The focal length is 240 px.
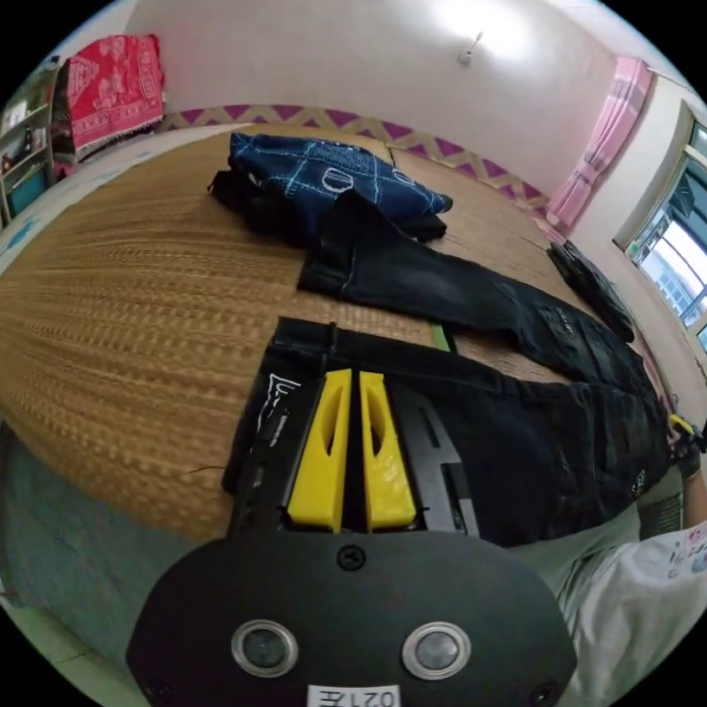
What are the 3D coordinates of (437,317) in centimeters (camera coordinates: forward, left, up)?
(29.3, -10.4, 4.6)

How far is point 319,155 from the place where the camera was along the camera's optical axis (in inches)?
13.58

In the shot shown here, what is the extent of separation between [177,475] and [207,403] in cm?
6.1

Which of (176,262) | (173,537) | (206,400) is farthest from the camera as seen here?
(176,262)

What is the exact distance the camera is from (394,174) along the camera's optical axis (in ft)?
1.305

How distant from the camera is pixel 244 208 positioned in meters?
0.329

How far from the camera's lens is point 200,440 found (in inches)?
6.10

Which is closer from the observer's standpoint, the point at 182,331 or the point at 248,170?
the point at 182,331

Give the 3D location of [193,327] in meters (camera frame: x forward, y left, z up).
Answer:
(0.210, 0.156, 0.027)

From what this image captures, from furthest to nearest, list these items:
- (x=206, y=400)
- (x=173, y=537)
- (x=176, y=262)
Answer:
(x=176, y=262)
(x=206, y=400)
(x=173, y=537)

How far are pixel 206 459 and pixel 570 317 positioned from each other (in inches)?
29.11

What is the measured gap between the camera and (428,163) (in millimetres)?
1360

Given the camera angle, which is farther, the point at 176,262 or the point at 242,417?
the point at 176,262

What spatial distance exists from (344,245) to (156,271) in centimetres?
25.1

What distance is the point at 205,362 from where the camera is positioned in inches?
7.59

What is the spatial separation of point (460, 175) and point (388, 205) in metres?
1.697

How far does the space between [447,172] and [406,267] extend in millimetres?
1531

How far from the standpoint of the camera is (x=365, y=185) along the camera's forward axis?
335 mm

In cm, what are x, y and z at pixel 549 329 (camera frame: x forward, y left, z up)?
(37.8, -37.3, 5.3)

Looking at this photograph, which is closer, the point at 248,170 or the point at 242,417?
the point at 242,417

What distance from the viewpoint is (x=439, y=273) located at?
36.2 centimetres

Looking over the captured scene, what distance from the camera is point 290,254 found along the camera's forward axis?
308 mm

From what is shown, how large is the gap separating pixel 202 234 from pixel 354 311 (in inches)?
10.52
